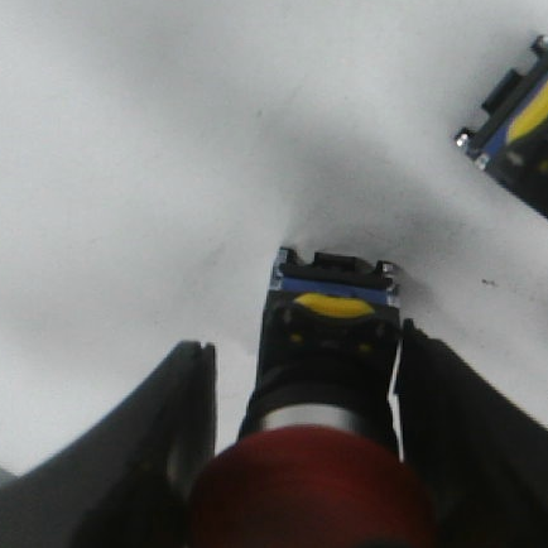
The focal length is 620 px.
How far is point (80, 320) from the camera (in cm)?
16.5
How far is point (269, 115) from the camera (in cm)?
14.5
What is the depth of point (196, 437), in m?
0.108
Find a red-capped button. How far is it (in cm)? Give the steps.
Position in the image: (294, 496)
Opposite edges: (191, 499), (427, 499)
Size in the image = 427 - 191 = 236 px
Real size ≈ 3.6 cm
Distance from the camera = focal length × real size / size in the image = 620 × 3.6 / 236 = 9.5 cm
